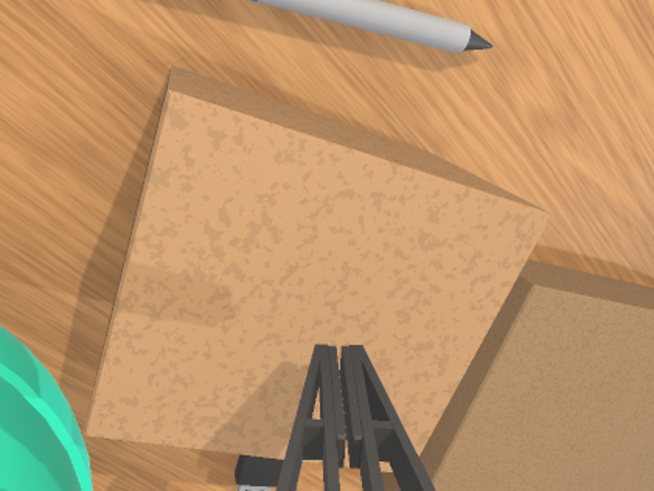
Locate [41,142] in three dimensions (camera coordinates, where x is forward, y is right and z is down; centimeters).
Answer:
(15.1, -8.8, -3.2)

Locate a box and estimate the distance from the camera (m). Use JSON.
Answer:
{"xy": [294, 272], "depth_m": 0.116}

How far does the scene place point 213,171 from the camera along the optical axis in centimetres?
10.2

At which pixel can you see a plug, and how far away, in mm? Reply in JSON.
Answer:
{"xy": [257, 476], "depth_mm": 216}

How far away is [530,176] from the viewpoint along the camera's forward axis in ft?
0.663

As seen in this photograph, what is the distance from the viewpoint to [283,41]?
159 millimetres

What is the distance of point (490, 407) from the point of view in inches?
7.84

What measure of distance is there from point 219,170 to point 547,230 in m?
0.157

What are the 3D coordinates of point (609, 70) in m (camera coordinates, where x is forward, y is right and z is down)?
(0.193, 0.100, -0.062)

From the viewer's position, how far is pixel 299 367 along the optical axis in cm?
12.6

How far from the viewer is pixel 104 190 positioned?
161mm

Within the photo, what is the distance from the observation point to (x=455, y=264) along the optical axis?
0.126m

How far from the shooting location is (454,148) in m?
0.189
